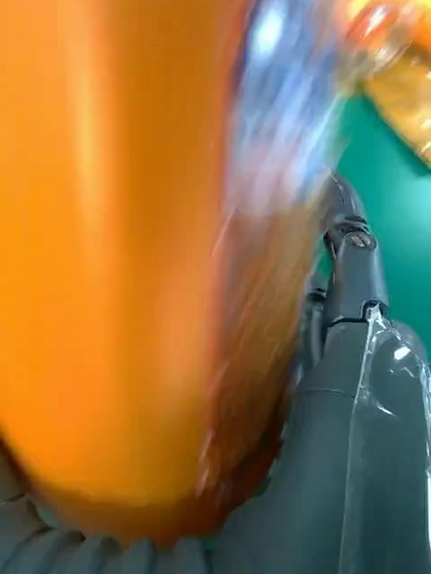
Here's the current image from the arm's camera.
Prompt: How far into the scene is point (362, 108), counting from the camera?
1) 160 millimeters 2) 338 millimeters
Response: 2)

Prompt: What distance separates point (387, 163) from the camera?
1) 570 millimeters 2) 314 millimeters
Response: 2)

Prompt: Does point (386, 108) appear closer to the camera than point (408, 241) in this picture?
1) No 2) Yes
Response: 1)

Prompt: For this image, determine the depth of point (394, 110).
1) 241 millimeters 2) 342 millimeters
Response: 2)

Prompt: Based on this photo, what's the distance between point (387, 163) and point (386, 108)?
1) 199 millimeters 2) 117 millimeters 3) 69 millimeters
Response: 3)

